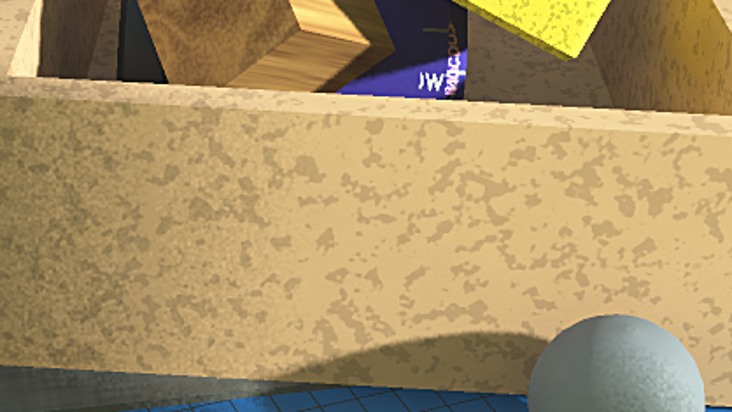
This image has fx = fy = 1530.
> What's farther from the viewpoint: the spot at (715, 402) or the ball @ (617, 400)?
The spot at (715, 402) is farther.
> What is the depth value of the spot at (267, 86)?
The spot at (267, 86) sits about 0.39 meters away.
> How far from the camera would you say the block @ (261, 0) is?
It's roughly 0.37 meters from the lens.
> How far does the camera sit from the spot at (258, 342)?
I'd say 0.38 meters.
> camera to the spot at (198, 288) distance pls
That's 0.37 meters.
> Guess how far the spot at (534, 127) is from the lens.
I'd estimate 0.35 meters.
